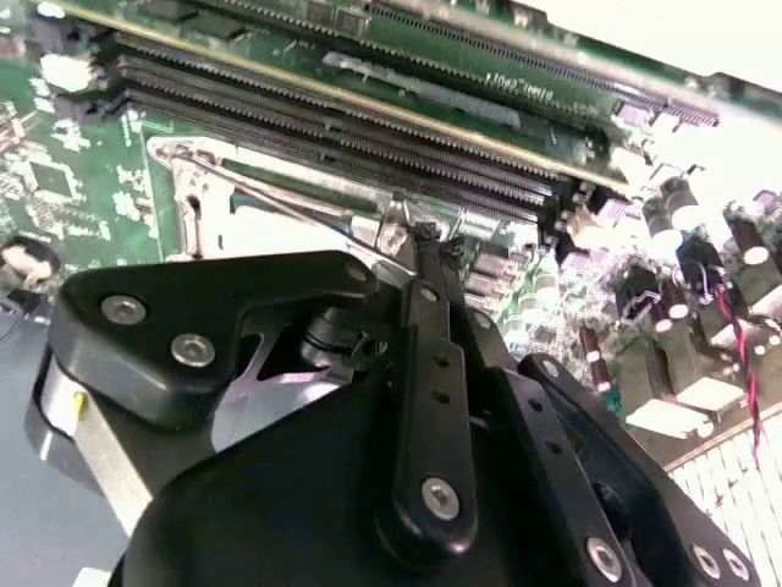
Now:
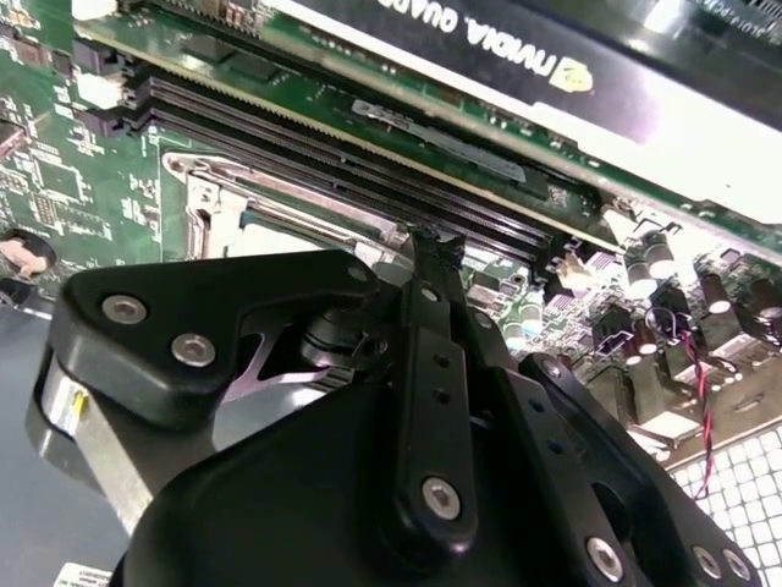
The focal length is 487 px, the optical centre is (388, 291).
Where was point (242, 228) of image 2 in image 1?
[233, 213]
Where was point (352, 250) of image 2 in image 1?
[348, 226]
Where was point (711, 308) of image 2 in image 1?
[747, 258]
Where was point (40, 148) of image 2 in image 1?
[29, 148]
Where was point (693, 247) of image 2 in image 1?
[720, 189]
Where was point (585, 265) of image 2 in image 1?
[598, 218]
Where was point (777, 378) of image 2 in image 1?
out of view
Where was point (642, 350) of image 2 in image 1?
[671, 312]
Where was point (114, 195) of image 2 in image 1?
[105, 190]
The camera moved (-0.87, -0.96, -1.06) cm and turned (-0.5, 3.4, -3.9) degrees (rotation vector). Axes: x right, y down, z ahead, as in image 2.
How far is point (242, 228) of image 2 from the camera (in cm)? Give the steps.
Match in image 1: (233, 213)
Lens distortion: small
Without the rotation = (233, 213) rotated by (0.5, -3.4, 3.9) degrees = (206, 195)
Disparity in x = 206 − 242 = -36 px
Pixels from centre = 206 − 388 = -182 px
Depth = (focal length × move right − pixels from centre × move ahead) ÷ disparity = (487 × (-0.87) − (-182) × (-1.06)) ÷ (-36) = (-423.69 − 192.92) ÷ (-36) = -616.61 ÷ (-36) = 17.1 cm
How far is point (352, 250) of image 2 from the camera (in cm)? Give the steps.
Match in image 1: (348, 226)
Lens distortion: small
Without the rotation = (348, 226) rotated by (0.5, -3.4, 3.9) degrees = (323, 218)
Disparity in y = 218 − 250 = -32 px
Pixels from centre = 218 − 291 = -73 px
Depth = (focal length × move down − pixels from centre × move ahead) ÷ disparity = (487 × (-0.96) − (-73) × (-1.06)) ÷ (-32) = (-467.52 − 77.38) ÷ (-32) = -544.9 ÷ (-32) = 17.0 cm
